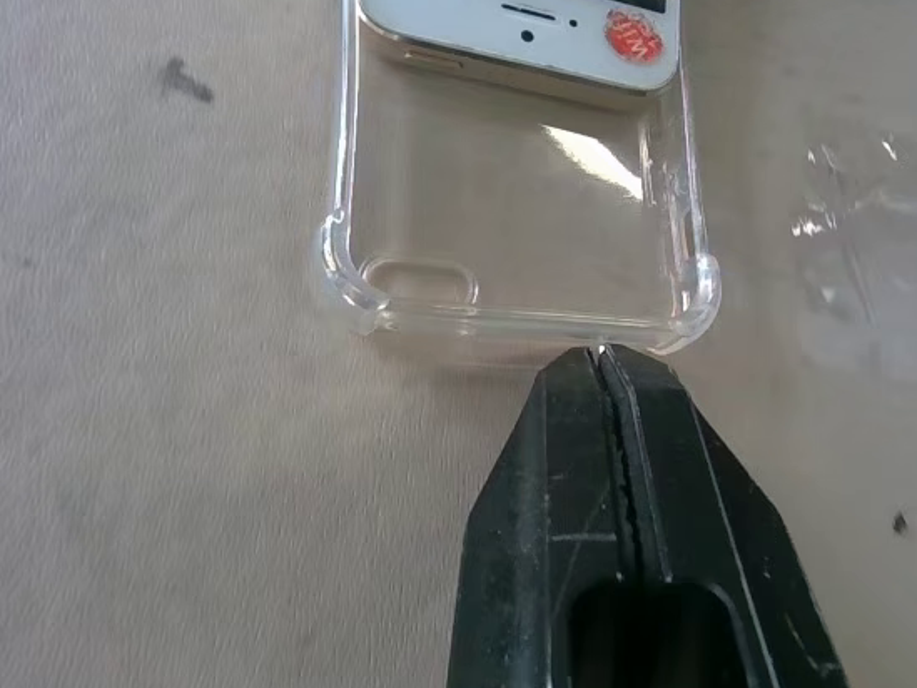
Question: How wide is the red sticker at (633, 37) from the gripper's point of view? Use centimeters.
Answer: About 1.2 centimeters

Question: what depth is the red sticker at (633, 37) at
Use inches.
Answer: About 4.8 inches

